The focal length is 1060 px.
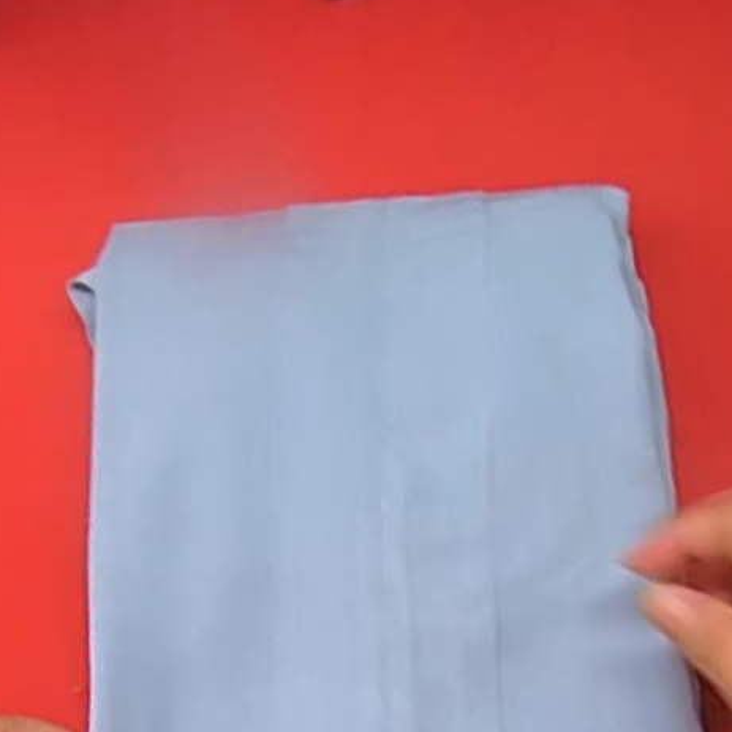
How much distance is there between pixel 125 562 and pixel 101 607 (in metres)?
0.018

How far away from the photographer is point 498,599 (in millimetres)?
372

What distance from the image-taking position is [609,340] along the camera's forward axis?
0.391 meters

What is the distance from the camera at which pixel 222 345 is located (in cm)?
39.8

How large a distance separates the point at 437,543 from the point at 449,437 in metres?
0.039

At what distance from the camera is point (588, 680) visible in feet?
1.196

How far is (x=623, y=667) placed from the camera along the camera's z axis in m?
0.365

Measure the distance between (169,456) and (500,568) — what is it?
0.413 ft

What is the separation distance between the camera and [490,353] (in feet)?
1.294

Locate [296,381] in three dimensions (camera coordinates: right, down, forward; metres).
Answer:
(-0.026, 0.006, 0.391)

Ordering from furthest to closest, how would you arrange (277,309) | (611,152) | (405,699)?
1. (611,152)
2. (277,309)
3. (405,699)

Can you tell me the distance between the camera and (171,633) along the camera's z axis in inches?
14.28

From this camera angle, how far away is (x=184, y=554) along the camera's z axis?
0.372 m

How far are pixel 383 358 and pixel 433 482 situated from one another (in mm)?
50

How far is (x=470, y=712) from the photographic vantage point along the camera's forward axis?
35.9 cm

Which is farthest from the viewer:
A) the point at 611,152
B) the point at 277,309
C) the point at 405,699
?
the point at 611,152

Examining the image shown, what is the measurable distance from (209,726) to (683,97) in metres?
0.376

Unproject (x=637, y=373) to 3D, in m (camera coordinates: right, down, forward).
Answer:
(0.098, 0.003, 0.390)

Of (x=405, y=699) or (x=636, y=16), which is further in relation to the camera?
(x=636, y=16)

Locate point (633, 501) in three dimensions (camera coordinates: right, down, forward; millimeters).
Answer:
(94, 49, 380)

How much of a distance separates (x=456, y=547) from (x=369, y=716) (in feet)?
0.218

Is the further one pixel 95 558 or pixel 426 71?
pixel 426 71

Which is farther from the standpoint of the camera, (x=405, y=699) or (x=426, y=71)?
(x=426, y=71)
